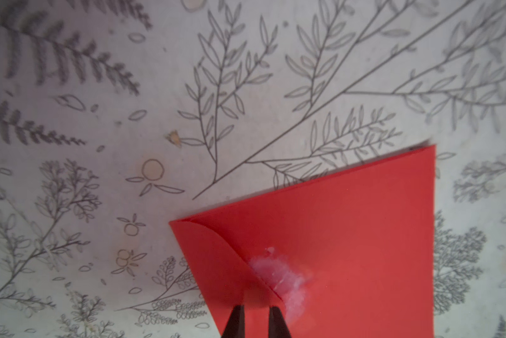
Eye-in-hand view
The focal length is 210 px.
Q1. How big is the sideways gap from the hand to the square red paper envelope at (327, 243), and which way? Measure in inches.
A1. 1.1 right

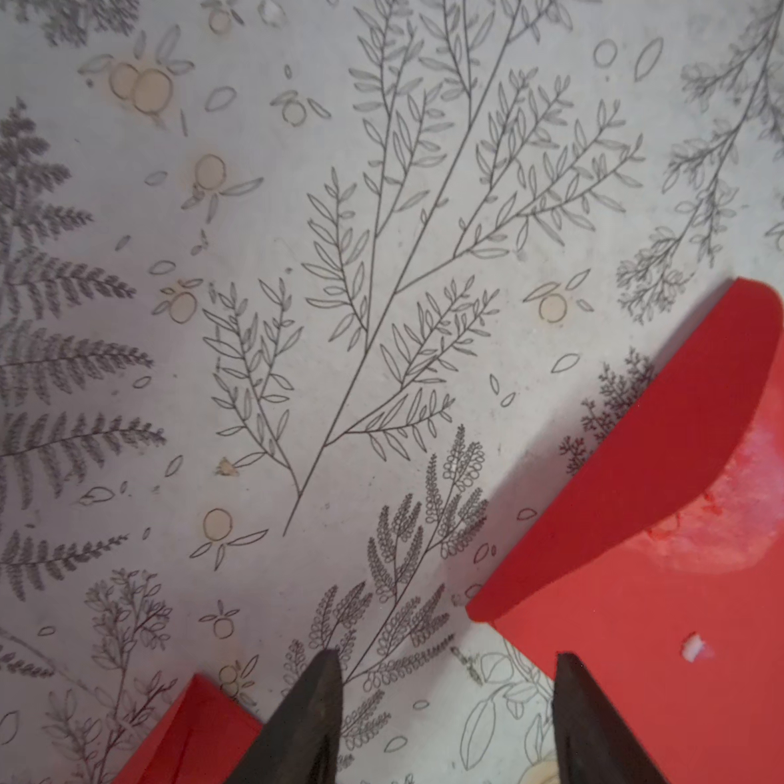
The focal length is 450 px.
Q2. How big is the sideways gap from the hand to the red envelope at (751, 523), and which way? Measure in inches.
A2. 3.0 right

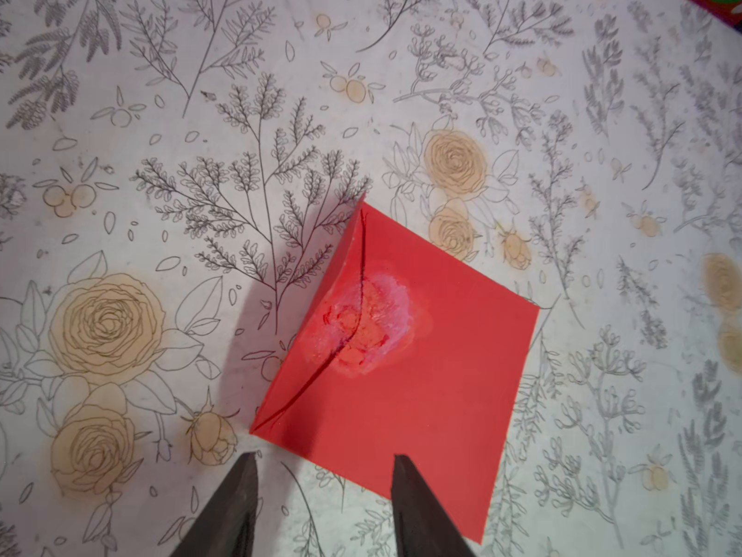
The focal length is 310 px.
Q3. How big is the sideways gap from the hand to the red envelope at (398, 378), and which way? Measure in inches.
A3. 1.0 right

